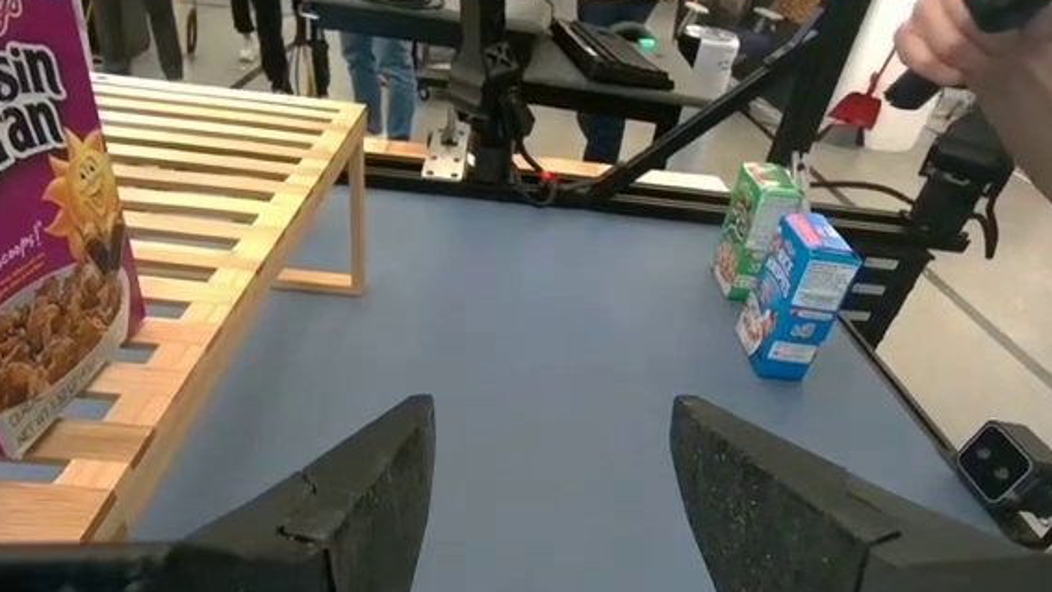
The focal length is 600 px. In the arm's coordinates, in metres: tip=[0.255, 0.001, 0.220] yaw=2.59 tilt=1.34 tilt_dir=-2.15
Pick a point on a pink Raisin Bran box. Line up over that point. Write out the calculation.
Pink Raisin Bran box: at (23, 307)
Where the gripper would land: below the image
Offset right in the image ≈ -0.134 m
Offset up in the image ≈ 0.050 m
Image right, in the arm's axes = (cos(yaw), sin(yaw)) = (cos(2.59), sin(2.59)) = (-0.852, 0.524)
Image up, in the arm's axes = (-sin(yaw), cos(yaw)) = (-0.524, -0.852)
Move = offset right × image right + offset up × image up = -0.134 × (-0.852, 0.524) + 0.050 × (-0.524, -0.852) = (0.088, -0.113) m
Target = tip + move = (0.255, 0.001) + (0.088, -0.113) = (0.343, -0.112) m
Length of the move = √(0.088² + (-0.113)²) = 0.143 m
Lined up already (within 0.02 m)? 0.143 ≥ 0.02, so no
